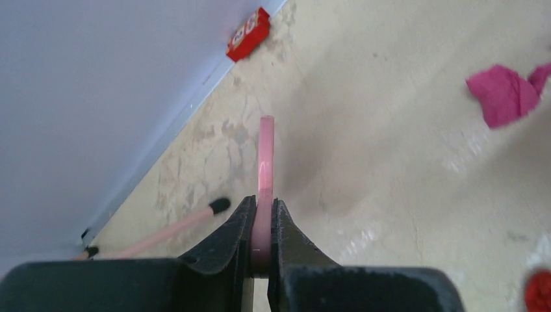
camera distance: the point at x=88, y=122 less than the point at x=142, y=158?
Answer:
yep
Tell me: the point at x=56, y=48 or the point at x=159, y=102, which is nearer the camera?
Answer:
the point at x=56, y=48
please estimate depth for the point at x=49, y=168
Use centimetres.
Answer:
39.9 cm
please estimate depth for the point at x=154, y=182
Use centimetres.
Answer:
45.7 cm
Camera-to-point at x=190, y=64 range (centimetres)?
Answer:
39.5 cm
